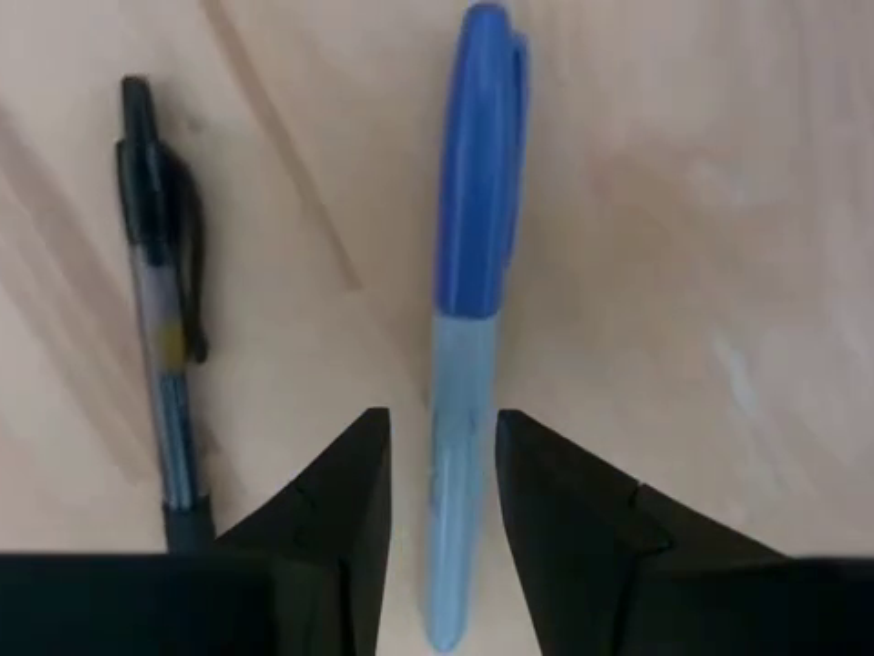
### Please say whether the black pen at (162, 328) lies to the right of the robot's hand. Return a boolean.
False

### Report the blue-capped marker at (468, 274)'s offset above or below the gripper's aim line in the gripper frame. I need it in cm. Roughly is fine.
The gripper should go 3 cm up.

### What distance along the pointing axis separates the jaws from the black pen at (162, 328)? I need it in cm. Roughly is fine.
Looks like 2 cm.

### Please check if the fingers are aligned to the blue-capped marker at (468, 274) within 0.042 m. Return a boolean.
True

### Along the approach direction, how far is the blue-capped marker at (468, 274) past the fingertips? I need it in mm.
6 mm in the pointing direction.

